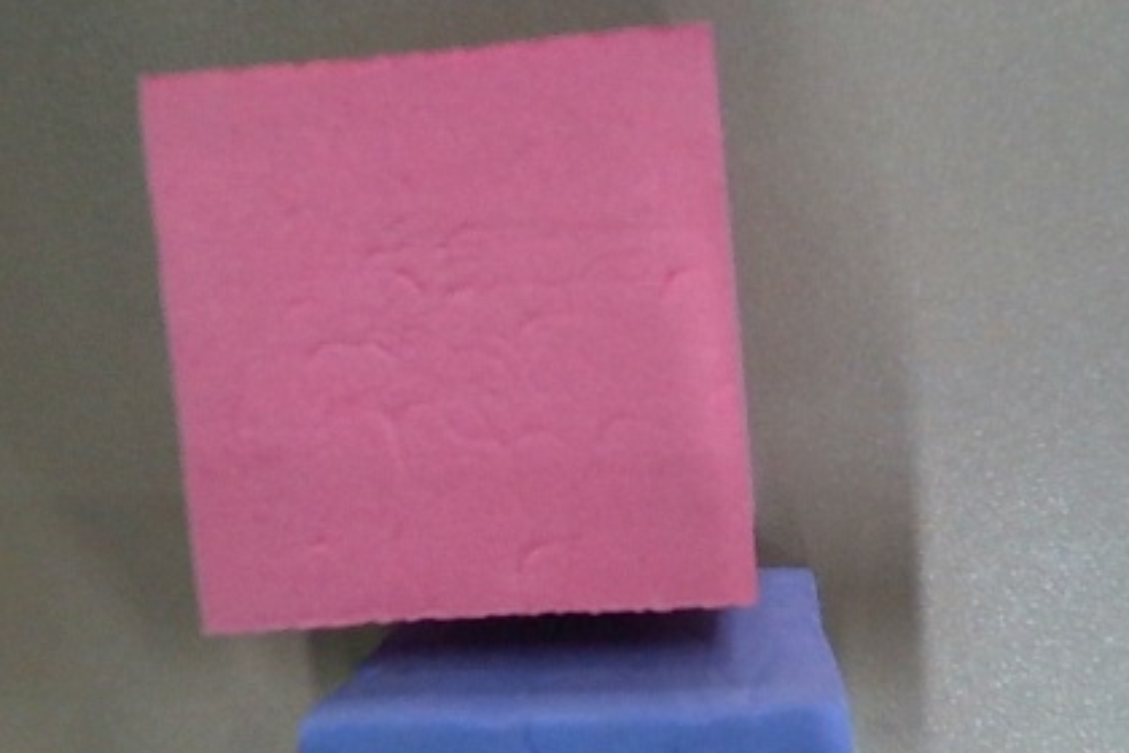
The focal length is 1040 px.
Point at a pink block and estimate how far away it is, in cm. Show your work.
Pixel: (452, 294)
Edges: (172, 364), (734, 313)
Apparent size = sqrt((734 - 172)^2 + (364 - 313)^2) = 564 px
Physical size: about 5.9 cm
Depth = focal length * physical size / apparent size = 1040 * 5.9 / 564 = 10.9 cm
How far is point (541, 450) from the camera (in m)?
0.108
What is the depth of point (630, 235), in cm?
10.6
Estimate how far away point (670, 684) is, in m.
0.110
